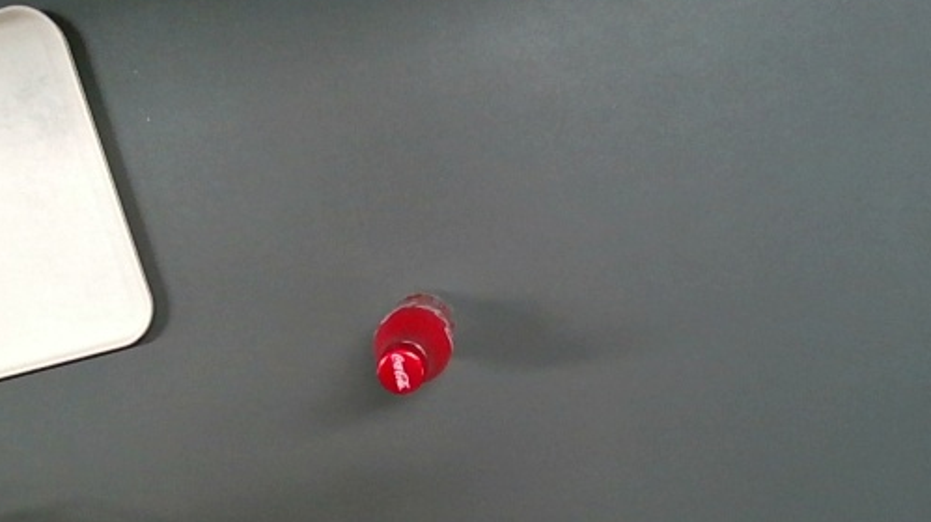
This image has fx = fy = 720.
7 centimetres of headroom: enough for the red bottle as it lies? No
